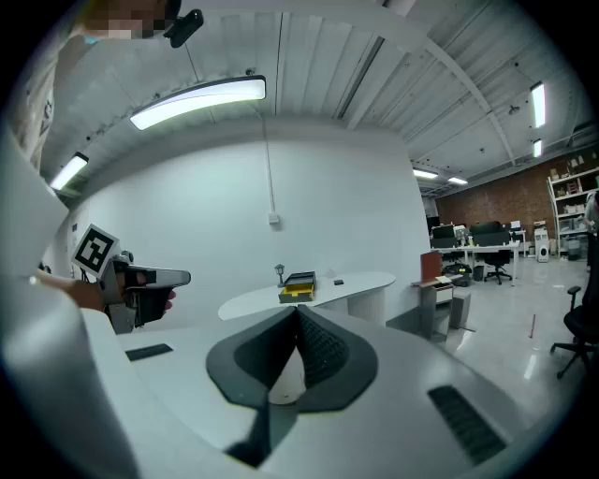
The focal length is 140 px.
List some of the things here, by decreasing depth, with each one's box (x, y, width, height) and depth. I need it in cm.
yellow and black box: [279, 271, 37, 32]; 92.5 cm
white desk: [218, 272, 178, 132]; 88.5 cm

